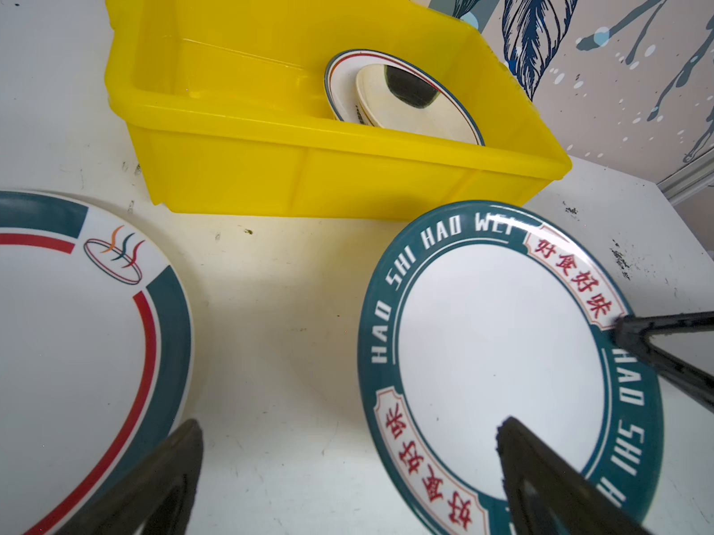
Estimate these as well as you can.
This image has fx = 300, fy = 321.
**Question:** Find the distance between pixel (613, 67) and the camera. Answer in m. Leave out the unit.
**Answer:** 0.456

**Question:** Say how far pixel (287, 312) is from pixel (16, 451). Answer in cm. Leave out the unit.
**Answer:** 14.5

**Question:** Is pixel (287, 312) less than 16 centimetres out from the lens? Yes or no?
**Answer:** no

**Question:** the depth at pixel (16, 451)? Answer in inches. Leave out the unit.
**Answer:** 5.4

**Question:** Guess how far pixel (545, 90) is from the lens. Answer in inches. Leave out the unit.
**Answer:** 18.7

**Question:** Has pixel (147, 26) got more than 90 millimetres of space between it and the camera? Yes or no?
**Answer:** yes

